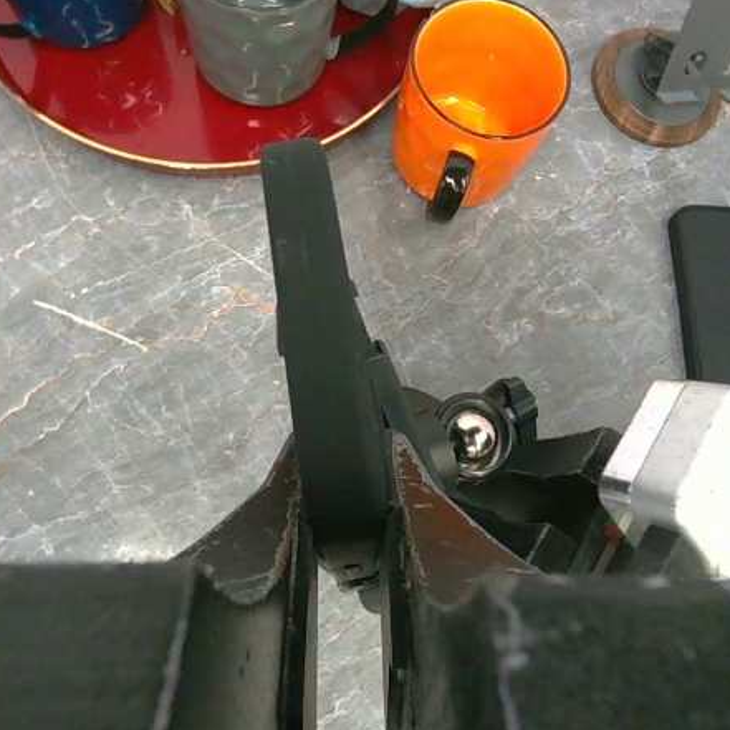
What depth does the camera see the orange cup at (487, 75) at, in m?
0.394m.
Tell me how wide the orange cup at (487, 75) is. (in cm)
8.0cm.
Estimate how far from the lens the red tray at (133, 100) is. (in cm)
39.7cm.
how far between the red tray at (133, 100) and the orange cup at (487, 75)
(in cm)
21.8cm.
